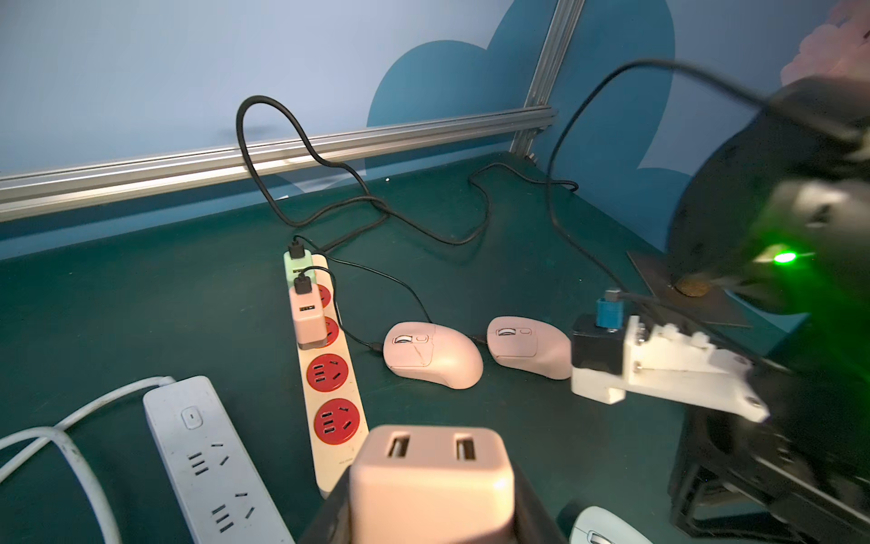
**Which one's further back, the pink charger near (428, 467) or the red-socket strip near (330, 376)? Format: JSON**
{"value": "red-socket strip"}

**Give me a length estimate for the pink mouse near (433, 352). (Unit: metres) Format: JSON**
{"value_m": 0.102}

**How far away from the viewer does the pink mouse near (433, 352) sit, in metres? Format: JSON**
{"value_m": 0.294}

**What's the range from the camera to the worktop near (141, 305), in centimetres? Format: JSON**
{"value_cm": 31.3}

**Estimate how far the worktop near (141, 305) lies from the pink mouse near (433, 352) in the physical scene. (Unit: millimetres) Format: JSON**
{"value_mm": 305}

